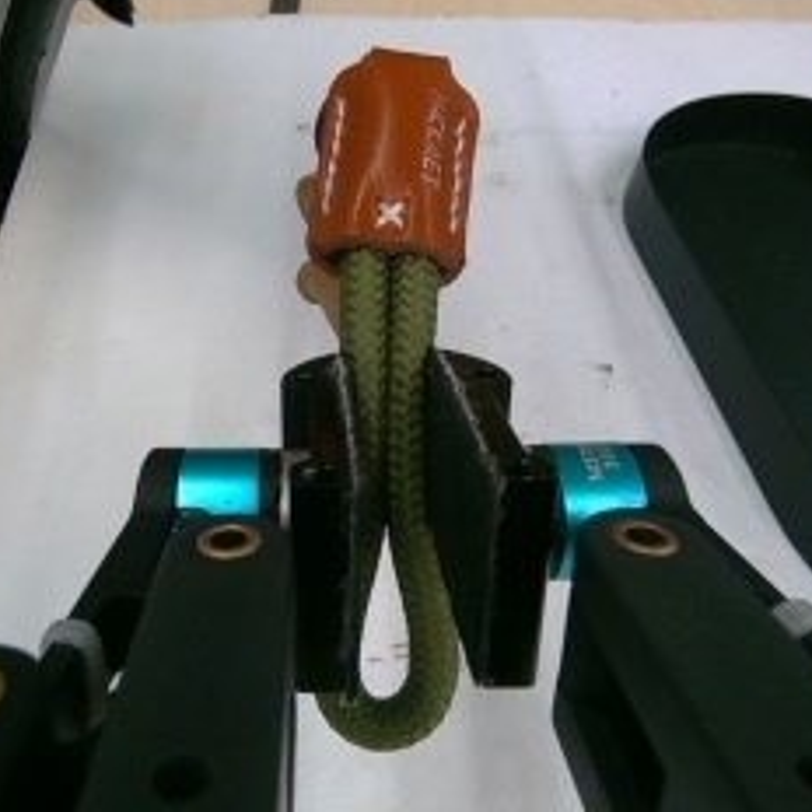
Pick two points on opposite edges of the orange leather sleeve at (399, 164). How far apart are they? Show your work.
Real size ≈ 1.9 cm
Endpoints: (320, 155), (469, 172)
Size in pixels = √((469 - 320)² + (172 - 155)²) = 150 px
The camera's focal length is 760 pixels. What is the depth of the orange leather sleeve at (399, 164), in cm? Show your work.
Distance = focal length · real size / size in pixels = 760 · 1.9 / 150 = 9.6 cm
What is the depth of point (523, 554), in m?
0.070
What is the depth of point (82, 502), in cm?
26.3
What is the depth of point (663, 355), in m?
0.314
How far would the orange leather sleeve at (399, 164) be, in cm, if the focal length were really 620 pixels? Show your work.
Distance = focal length · real size / size in pixels = 620 · 1.9 / 150 = 7.9 cm
